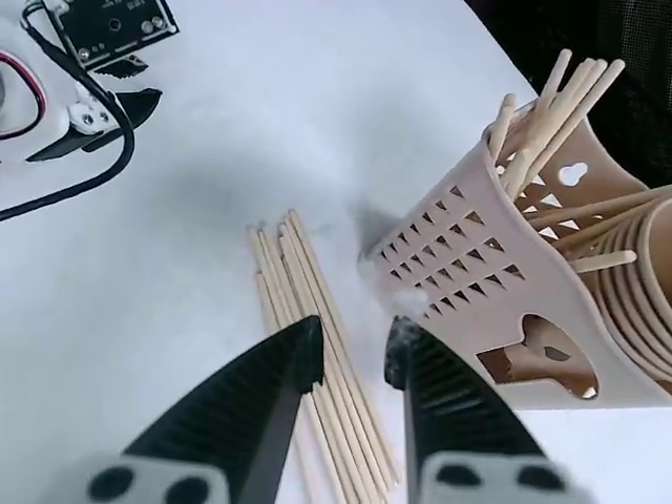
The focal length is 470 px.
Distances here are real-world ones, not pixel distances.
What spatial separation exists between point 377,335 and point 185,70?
243 millimetres

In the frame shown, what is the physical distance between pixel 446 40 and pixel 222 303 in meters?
0.35

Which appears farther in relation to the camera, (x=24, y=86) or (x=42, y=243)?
(x=42, y=243)

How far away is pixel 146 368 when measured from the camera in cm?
27.4

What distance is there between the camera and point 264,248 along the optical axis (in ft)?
1.07

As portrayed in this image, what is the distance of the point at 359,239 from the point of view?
13.97 inches

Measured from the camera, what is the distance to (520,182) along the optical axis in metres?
0.21

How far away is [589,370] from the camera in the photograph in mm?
224

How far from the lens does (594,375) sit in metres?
0.22

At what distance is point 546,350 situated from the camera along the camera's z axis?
0.24 meters

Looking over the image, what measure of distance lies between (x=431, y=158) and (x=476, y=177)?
20.8 centimetres

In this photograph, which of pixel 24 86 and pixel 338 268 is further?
pixel 338 268

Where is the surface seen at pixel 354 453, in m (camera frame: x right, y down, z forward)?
(0.005, 0.125, 0.296)

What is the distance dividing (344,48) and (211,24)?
0.12m

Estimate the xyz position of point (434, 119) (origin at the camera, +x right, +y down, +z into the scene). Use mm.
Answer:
(80, -121, 430)

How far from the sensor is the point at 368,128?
399 mm

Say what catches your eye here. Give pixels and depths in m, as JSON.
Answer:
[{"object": "basket", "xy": [462, 252], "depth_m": 0.242}]

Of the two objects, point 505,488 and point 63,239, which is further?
point 63,239
